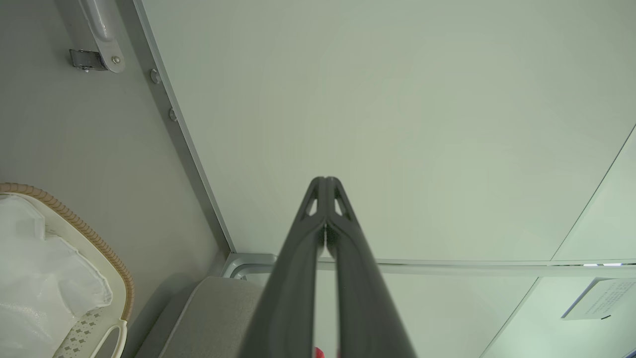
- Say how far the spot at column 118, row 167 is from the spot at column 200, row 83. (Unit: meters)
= 0.266
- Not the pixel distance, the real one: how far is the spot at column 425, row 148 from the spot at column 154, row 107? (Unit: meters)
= 0.712
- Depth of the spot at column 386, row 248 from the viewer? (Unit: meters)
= 0.819
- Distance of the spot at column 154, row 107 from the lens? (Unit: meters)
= 0.635
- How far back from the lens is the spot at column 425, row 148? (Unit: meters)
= 0.600
